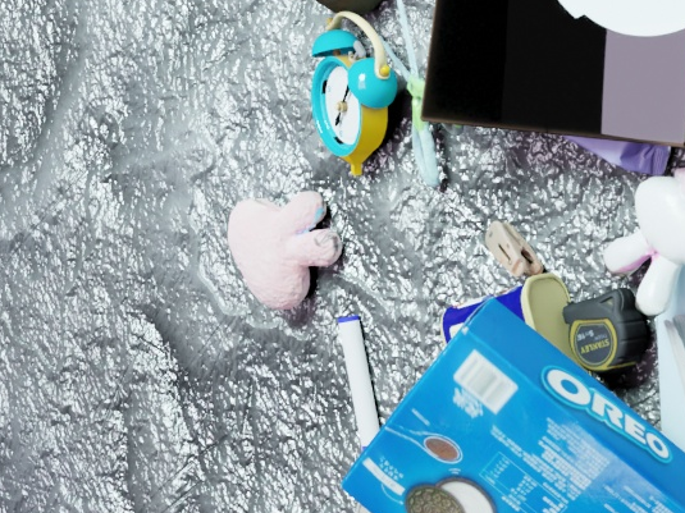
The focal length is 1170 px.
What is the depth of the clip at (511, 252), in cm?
92.9
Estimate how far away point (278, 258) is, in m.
1.028
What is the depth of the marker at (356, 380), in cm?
103.7
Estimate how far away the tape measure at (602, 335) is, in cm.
87.8
